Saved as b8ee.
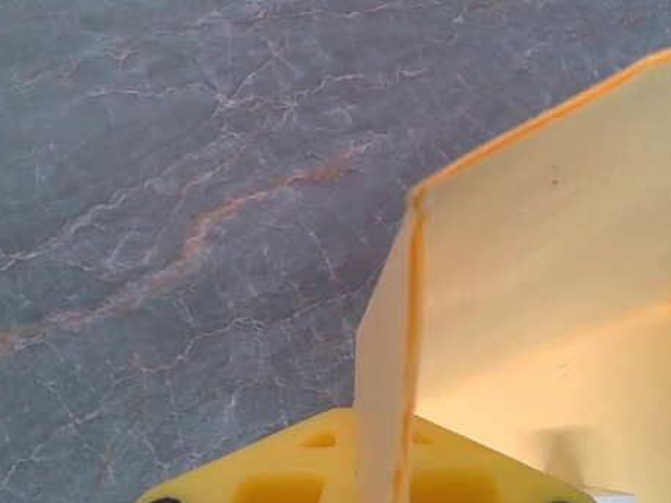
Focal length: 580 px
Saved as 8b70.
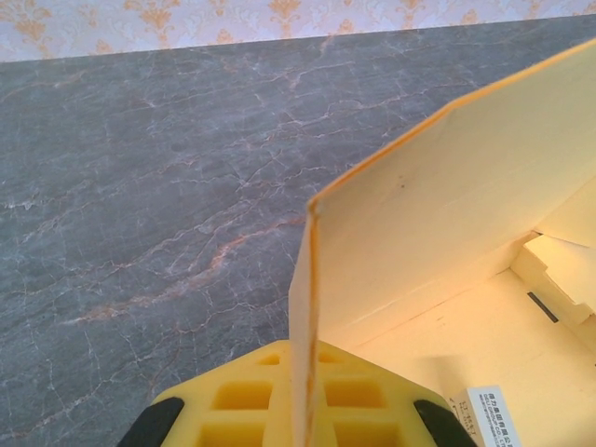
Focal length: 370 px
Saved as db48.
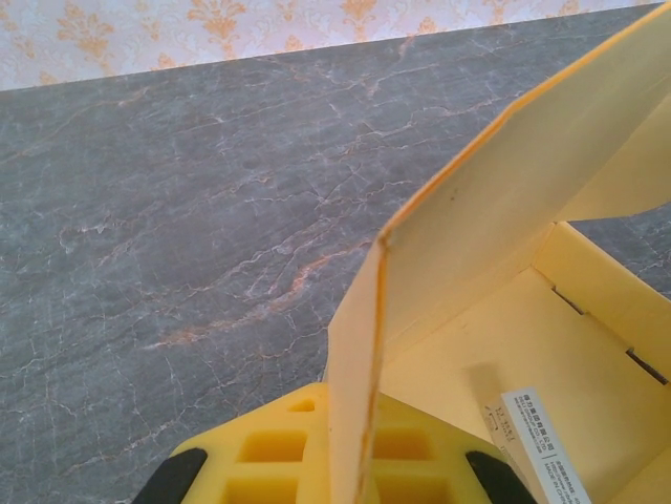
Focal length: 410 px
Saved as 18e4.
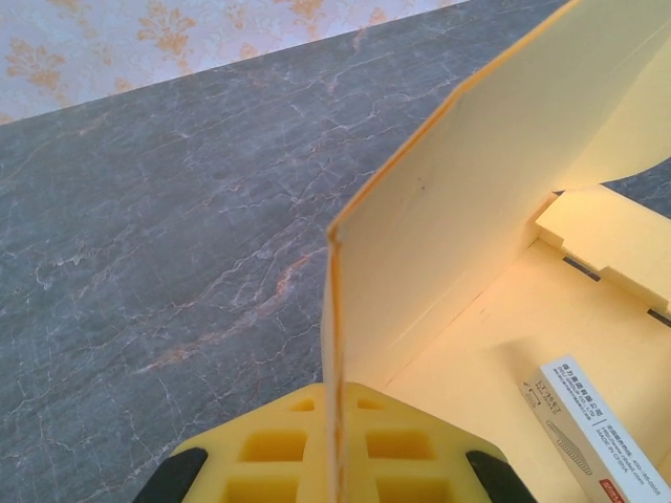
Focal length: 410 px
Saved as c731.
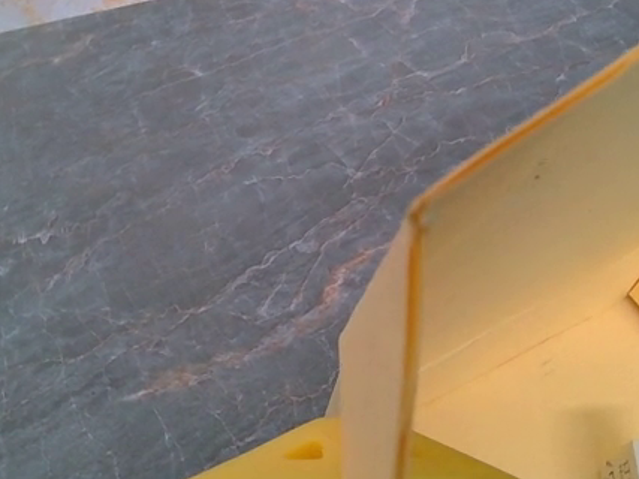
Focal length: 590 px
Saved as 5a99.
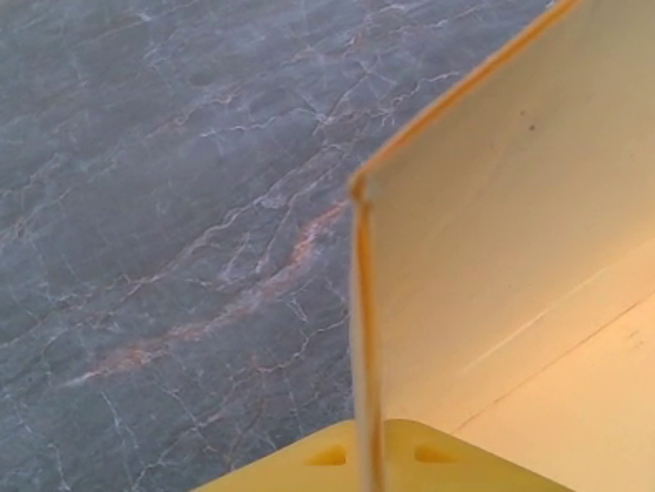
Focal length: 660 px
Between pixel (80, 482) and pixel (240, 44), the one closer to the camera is pixel (80, 482).
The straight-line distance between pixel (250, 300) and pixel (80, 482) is 3.2 in.
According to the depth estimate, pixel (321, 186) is 10.6 in from the camera.
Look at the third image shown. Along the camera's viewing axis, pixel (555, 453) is 6.0 in out.
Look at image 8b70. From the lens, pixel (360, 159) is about 11.3 in away.
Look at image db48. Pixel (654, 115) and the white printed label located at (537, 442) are 4.7 in apart.
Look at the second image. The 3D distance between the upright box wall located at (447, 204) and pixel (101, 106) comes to 13.9 in.
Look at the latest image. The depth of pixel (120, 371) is 9.6 in.
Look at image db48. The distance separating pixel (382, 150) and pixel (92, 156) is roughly 9.9 in.
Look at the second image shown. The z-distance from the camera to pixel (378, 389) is 2.7 in.
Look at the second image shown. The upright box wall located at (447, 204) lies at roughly 4.0 in from the camera.
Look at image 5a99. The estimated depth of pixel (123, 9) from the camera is 14.7 in.
